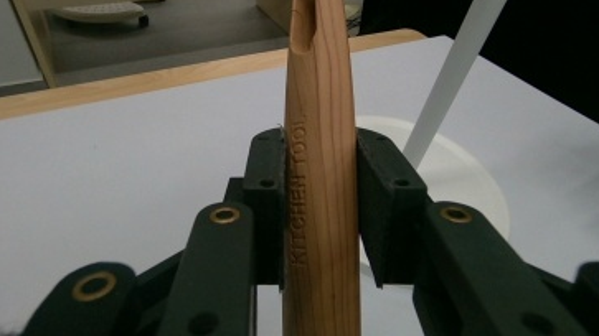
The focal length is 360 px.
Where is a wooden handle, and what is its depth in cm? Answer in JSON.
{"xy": [320, 292], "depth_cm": 8.7}
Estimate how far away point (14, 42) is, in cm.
118.9
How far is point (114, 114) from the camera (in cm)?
40.7
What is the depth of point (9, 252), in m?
0.27
